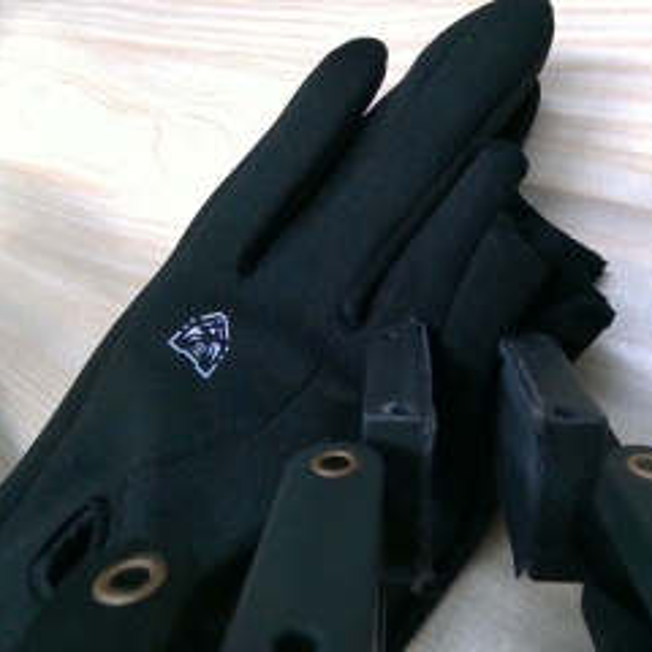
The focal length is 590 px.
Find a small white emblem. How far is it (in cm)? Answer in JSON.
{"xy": [202, 340], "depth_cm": 12.7}
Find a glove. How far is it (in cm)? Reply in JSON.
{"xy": [362, 232], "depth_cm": 11.7}
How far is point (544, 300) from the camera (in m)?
0.097
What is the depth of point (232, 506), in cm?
10.0
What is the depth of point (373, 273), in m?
0.111
